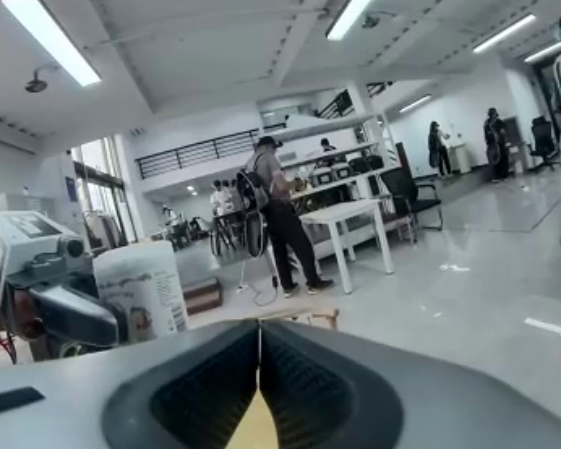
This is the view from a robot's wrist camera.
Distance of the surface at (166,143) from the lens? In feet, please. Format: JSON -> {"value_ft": 13.8}
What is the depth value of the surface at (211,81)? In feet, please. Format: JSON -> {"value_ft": 10.0}
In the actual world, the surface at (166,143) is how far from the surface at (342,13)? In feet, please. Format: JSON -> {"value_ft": 12.2}
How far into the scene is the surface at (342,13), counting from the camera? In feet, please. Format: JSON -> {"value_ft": 5.9}
